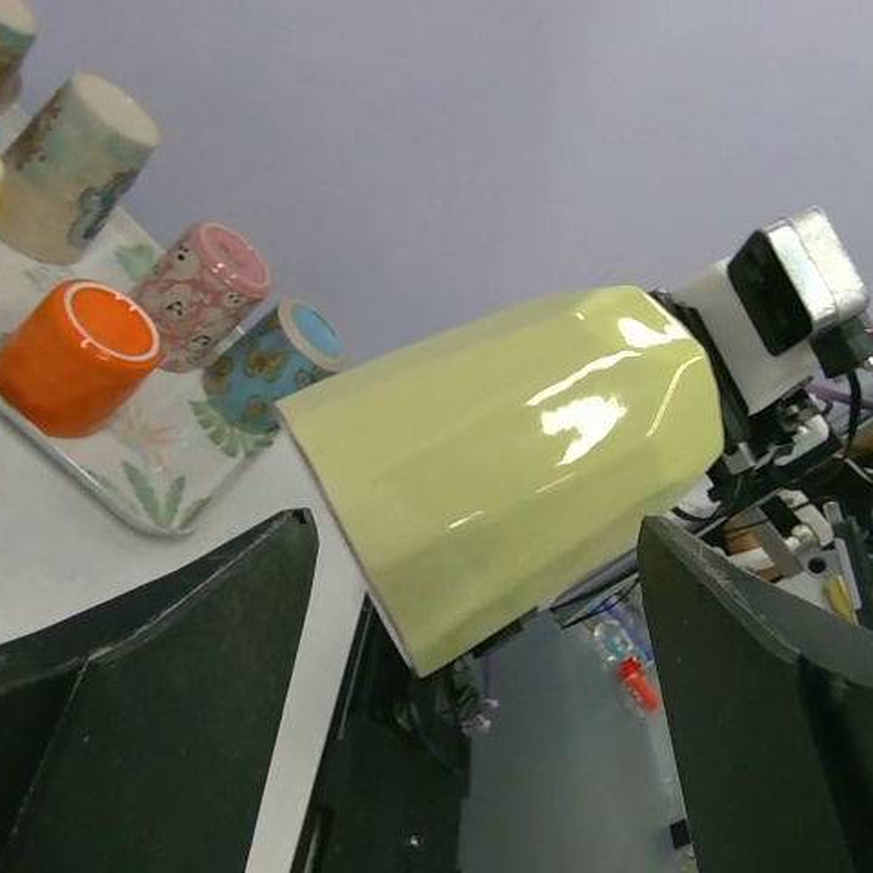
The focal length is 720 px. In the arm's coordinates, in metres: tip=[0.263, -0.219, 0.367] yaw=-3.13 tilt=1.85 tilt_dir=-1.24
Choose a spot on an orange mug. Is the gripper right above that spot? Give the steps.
Orange mug: at (86, 350)
Where the gripper would land: left of the image
Offset right in the image ≈ -0.129 m, after correcting for the viewing angle (in raw pixels, the point is right of the landing spot)
Offset up in the image ≈ 0.322 m
Image right, in the arm's axes = (cos(yaw), sin(yaw)) = (cos(-3.13), sin(-3.13)) = (-1.000, -0.012)
Image up, in the arm's axes = (-sin(yaw), cos(yaw)) = (0.012, -1.000)
Move = offset right × image right + offset up × image up = -0.129 × (-1.000, -0.012) + 0.322 × (0.012, -1.000) = (0.133, -0.320) m
Target = tip + move = (0.263, -0.219) + (0.133, -0.320) = (0.396, -0.539) m
Distance to move = √(0.133² + (-0.320)²) = 0.347 m
Lined up (within 0.02 m)? 0.347 ≥ 0.02, so no
